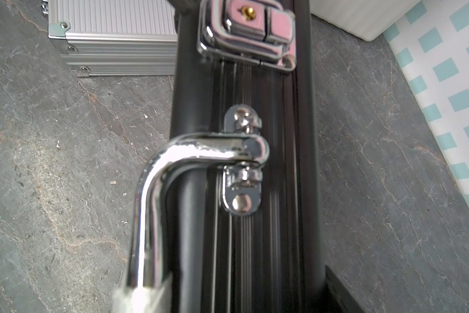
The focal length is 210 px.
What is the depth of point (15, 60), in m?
0.260
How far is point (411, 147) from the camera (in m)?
0.390
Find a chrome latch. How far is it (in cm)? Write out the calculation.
Position in the image: (247, 26)
Opposite edges: (199, 15), (295, 34)
Span in the image = √((295 - 199)² + (34 - 15)²) = 98 px
Physical span ≈ 3.7 cm
Depth = focal length × physical span / span in the image = 210 × 3.7 / 98 = 7.9 cm
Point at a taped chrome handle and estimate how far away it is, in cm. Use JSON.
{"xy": [191, 151], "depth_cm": 6.5}
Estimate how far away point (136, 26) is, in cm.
23.9
